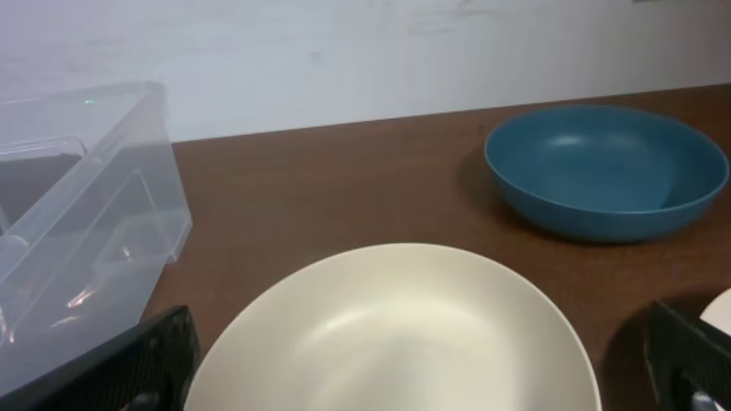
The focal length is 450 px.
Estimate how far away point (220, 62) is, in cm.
57.9
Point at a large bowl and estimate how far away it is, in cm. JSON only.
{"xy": [404, 330], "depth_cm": 29.6}
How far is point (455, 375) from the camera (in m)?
0.27
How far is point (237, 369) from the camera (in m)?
0.25
